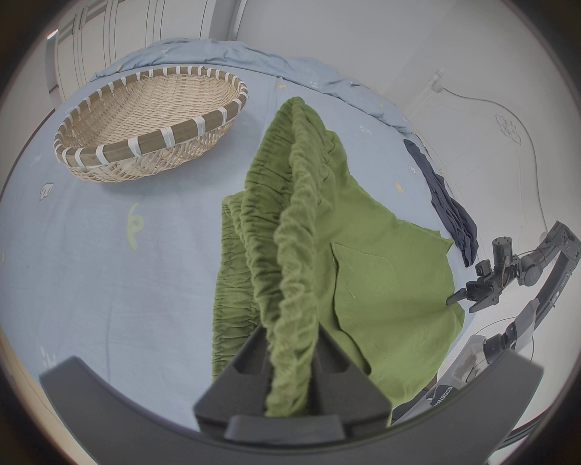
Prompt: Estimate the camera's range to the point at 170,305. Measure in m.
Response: 0.112m.

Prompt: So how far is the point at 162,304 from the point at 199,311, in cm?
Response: 3.6cm.

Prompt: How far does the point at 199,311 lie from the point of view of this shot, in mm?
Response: 119mm.

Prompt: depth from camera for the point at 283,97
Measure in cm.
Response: 33.9cm.

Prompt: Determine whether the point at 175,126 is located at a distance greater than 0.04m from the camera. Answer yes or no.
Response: Yes.

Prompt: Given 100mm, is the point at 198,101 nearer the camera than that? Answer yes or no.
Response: No.

